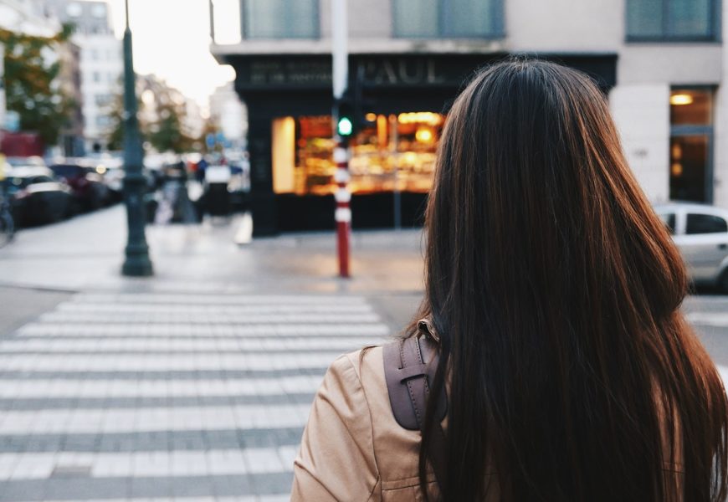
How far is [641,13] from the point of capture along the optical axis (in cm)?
2088

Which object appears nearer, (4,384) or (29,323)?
(4,384)

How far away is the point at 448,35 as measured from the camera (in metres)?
20.6

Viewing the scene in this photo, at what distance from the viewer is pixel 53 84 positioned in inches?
2926

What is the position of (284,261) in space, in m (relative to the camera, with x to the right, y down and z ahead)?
(-1.58, 0.21, 16.98)

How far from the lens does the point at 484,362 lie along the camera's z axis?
1391mm

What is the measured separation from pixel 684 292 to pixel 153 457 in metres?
4.69

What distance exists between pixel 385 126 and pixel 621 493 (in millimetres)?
20340

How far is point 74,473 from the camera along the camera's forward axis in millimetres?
5367

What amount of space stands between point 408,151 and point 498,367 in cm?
2041

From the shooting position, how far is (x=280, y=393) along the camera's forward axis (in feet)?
23.8

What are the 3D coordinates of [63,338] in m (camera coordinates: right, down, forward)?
(-3.32, 0.97, 9.50)

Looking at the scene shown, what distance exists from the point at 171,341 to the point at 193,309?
2.13m

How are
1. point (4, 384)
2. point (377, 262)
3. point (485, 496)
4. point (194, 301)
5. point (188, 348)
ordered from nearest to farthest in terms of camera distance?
1. point (485, 496)
2. point (4, 384)
3. point (188, 348)
4. point (194, 301)
5. point (377, 262)

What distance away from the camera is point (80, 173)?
3325 cm

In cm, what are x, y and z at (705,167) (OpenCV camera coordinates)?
(855, -208, 2152)

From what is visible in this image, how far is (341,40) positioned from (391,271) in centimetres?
416

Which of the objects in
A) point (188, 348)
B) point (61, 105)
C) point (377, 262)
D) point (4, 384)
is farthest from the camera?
point (61, 105)

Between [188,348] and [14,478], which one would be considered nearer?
[14,478]

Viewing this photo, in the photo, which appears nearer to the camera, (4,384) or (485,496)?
(485,496)

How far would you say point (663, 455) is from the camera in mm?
1511

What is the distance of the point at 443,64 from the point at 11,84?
900 inches

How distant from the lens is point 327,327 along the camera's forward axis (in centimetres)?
1018
